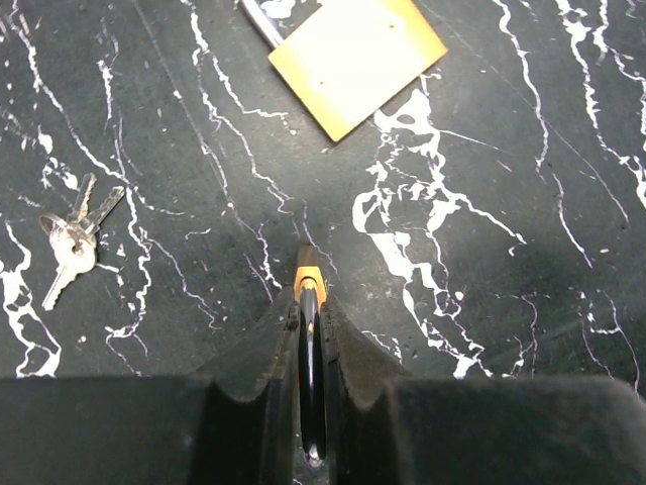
If the key at x=74, y=255 were pushed farther away from the gripper in the camera view, which side of the gripper would it end up on, left or right? left
Which answer, right or left, is the mistaken side of the gripper where the key at x=74, y=255 sits in the camera view? right
Measuring in pixels up from the bottom edge of the photo, is the padlock at x=364, y=44 at a greater height than the key at x=74, y=255? yes
